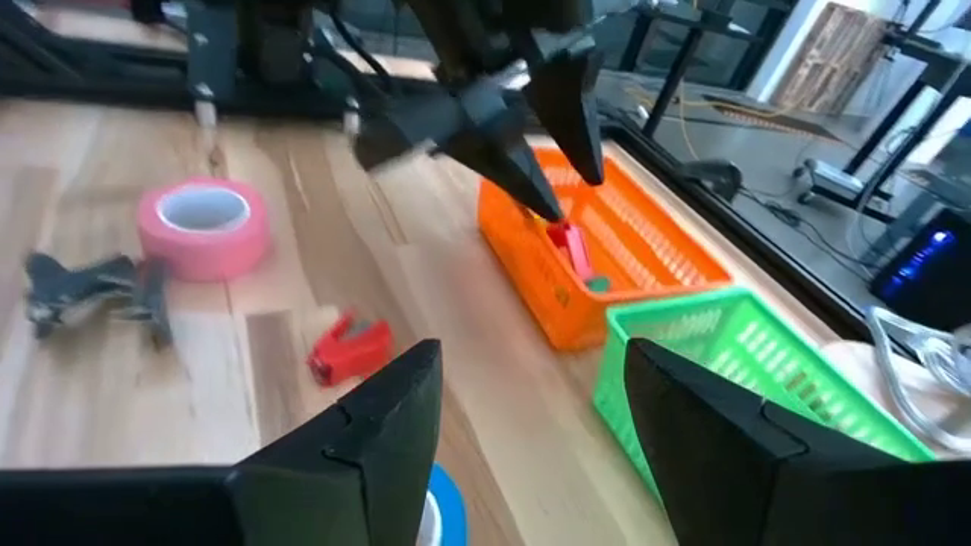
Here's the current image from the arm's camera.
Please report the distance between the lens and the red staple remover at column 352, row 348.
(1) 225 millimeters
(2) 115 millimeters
1
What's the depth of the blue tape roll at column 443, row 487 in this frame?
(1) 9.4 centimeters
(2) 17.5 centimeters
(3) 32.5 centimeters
2
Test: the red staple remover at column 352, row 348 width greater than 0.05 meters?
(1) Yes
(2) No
2
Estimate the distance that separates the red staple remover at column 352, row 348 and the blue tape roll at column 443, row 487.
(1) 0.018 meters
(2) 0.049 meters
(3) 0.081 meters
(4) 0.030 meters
3
